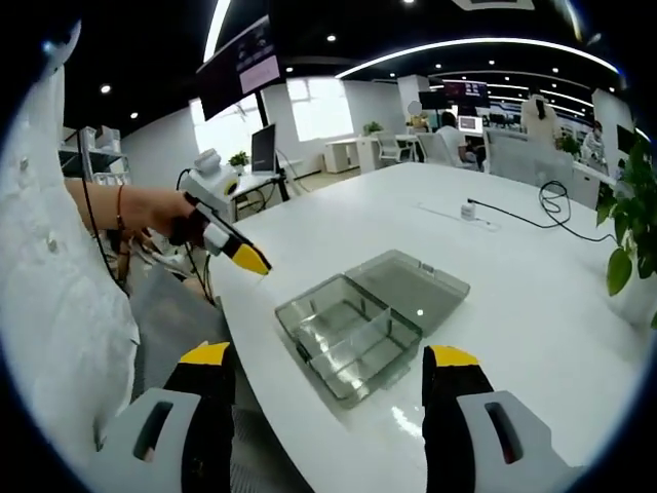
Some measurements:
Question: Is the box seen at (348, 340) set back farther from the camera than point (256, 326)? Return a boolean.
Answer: False

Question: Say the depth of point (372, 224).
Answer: Roughly 56.5 cm.

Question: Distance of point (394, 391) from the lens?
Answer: Roughly 19.8 cm.

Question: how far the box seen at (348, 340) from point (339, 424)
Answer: Roughly 9.9 cm.

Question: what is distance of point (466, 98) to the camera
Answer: Roughly 174.1 cm.

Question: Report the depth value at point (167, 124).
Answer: Roughly 324.5 cm.

